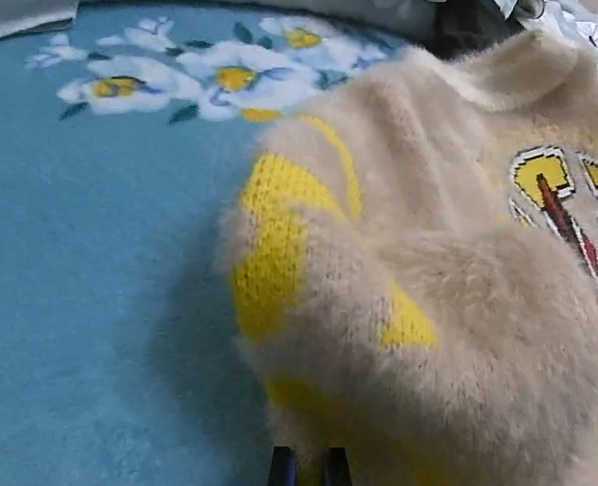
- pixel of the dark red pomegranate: Dark red pomegranate not found.
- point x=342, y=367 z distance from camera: 9.5 centimetres.
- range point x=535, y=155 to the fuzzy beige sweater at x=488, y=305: 20.4 centimetres.
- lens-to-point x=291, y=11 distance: 27.8 centimetres.
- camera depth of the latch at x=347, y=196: Latch not found.
